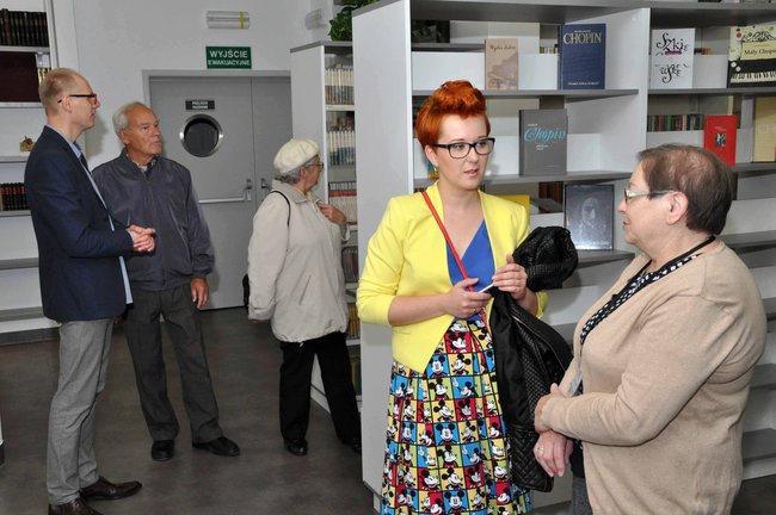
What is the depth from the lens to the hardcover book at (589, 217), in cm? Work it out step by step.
Edge pixels: (589, 184), (589, 250)
Actual span across the line of sight ≈ 25.9 cm
Apparent span = 250 - 184 = 66 px
Focal length ≈ 930 px
Distance from the camera = focal length · actual span / apparent span = 930 · 25.9 / 66 = 365.0 cm
